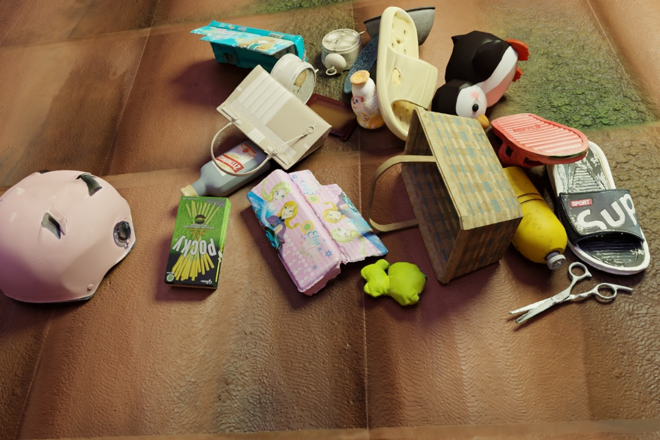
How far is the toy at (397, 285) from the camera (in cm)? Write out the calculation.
Endpoints: (360, 271), (423, 289)
True span: about 9.6 cm
Span in the image = sqrt((423 - 360)^2 + (289 - 271)^2) = 66 px
Focal length: about 560 px
Distance from the camera = focal length * true span / span in the image = 560 * 9.6 / 66 = 81.5 cm
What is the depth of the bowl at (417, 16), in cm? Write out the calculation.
Endpoints: (365, 29), (434, 20)
True span: about 14.0 cm
Span in the image = sqrt((434 - 365)^2 + (29 - 20)^2) = 70 px
Distance from the camera = focal length * true span / span in the image = 560 * 14.0 / 70 = 112.0 cm
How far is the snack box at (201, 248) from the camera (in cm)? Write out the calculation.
Endpoints: (206, 196), (190, 287)
True span: about 14.9 cm
Span in the image = sqrt((206 - 190)^2 + (287 - 196)^2) = 92 px
Distance from the camera = focal length * true span / span in the image = 560 * 14.9 / 92 = 90.7 cm
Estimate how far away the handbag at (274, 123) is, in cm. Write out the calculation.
Endpoints: (238, 85), (315, 150)
True span: about 17.9 cm
Span in the image = sqrt((315 - 238)^2 + (150 - 85)^2) = 101 px
Distance from the camera = focal length * true span / span in the image = 560 * 17.9 / 101 = 99.2 cm
